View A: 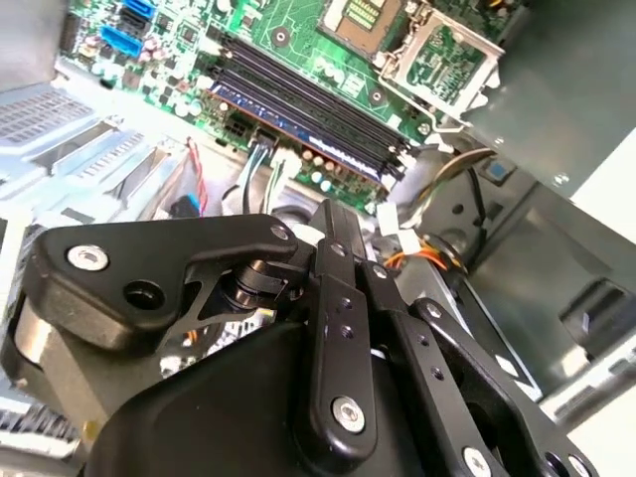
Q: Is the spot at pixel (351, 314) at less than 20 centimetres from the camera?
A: Yes.
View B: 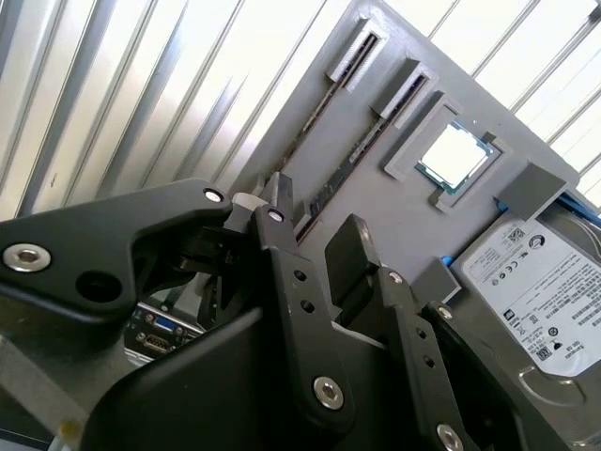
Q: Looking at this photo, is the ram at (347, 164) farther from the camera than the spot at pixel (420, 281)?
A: No.
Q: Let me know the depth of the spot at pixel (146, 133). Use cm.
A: 23.7 centimetres.
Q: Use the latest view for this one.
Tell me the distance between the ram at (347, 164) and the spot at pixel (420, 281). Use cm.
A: 11.7 centimetres.
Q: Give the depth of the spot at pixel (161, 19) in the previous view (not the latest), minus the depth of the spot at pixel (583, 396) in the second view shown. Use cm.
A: 6.7 centimetres.
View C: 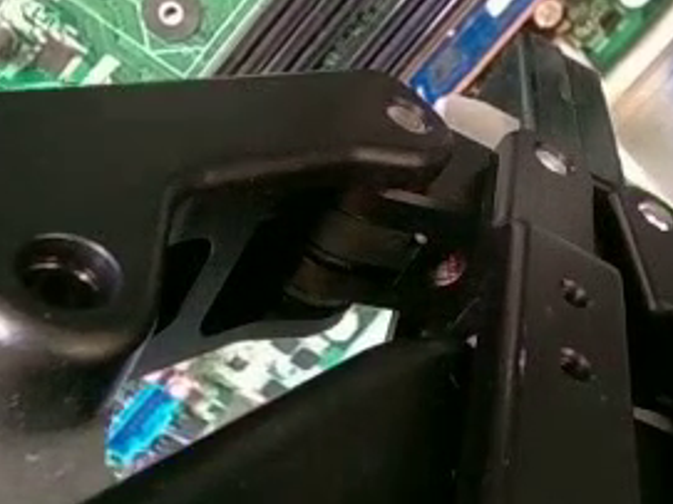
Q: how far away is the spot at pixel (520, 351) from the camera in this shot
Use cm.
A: 8.0 centimetres.
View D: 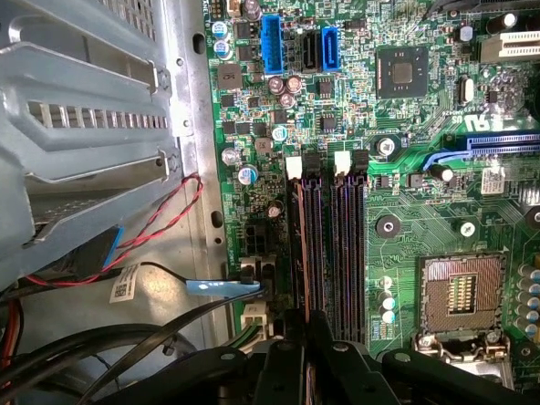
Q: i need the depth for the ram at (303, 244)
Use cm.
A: 16.4 centimetres.
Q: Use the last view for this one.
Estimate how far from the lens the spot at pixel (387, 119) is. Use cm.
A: 16.5 centimetres.
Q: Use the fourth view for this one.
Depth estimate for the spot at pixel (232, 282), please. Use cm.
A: 16.5 centimetres.
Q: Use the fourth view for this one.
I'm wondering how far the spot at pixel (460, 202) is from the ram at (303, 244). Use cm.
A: 8.0 centimetres.
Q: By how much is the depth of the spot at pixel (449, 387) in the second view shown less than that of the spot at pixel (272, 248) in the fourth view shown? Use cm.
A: 9.5 centimetres.
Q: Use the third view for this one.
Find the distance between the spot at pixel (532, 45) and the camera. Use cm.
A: 15.1 centimetres.
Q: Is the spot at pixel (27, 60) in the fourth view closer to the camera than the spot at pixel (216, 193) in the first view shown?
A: Yes.
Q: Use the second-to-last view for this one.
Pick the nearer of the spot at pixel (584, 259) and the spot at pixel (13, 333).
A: The spot at pixel (13, 333).
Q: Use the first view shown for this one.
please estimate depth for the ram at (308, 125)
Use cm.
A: 27.6 centimetres.
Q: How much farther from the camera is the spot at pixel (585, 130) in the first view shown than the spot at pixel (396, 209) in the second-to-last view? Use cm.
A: 6.4 centimetres.
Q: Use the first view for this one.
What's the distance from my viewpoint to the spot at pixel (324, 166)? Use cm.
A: 29.3 centimetres.
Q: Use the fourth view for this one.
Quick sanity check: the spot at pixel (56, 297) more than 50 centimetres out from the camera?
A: No.
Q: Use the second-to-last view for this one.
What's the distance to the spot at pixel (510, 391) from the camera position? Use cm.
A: 7.6 centimetres.
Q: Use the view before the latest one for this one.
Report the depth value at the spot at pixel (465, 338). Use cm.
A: 9.2 centimetres.
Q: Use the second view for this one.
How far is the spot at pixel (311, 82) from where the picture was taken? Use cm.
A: 22.3 centimetres.
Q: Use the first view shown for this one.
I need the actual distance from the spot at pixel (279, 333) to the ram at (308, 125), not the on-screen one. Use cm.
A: 21.6 centimetres.
